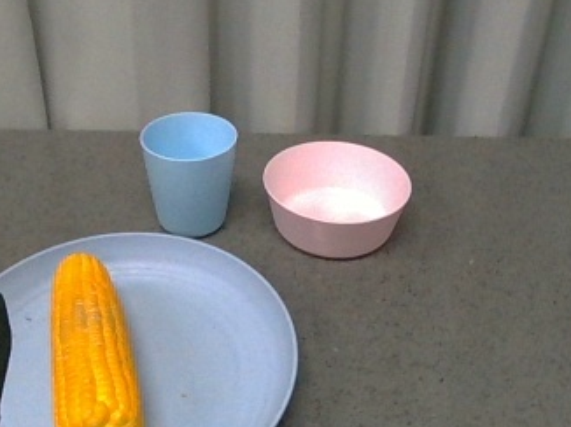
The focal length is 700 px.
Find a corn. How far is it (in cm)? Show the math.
Location: (100, 419)
Edges: (52, 366), (132, 354)
Size in the image = √((132 − 52)² + (366 − 354)²) = 81 px
Actual size ≈ 4.6 cm
Depth = focal length × actual size / size in the image = 700 × 4.6 / 81 = 39.8 cm
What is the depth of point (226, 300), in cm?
49.1
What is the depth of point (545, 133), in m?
0.75
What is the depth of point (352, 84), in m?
0.74
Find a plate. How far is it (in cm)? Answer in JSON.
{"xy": [212, 331], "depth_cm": 47.4}
